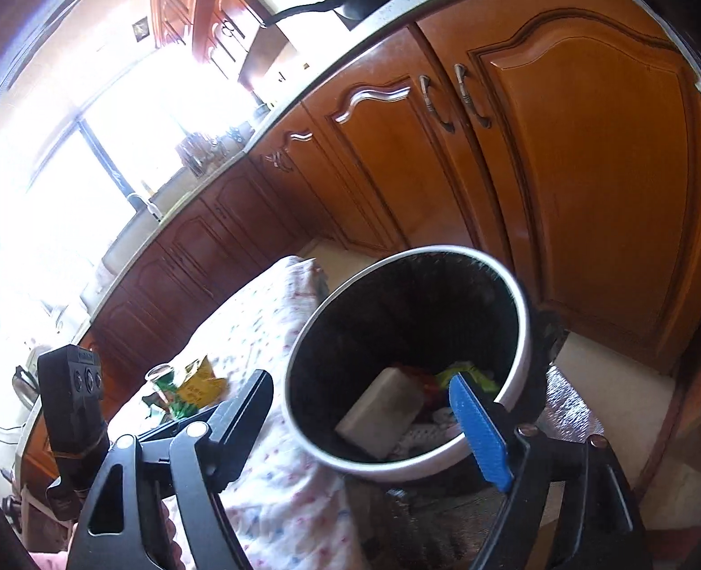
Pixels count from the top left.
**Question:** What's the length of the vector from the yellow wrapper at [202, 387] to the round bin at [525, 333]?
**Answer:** 0.363 meters

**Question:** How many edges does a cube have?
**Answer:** Twelve edges

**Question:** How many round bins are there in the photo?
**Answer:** There is one round bin.

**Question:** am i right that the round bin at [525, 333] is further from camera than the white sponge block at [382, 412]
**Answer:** nope

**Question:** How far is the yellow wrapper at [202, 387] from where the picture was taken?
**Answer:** 0.312 meters

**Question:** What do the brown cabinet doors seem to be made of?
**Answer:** Varnished wood

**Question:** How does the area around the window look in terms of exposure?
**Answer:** Overexposed and washed out

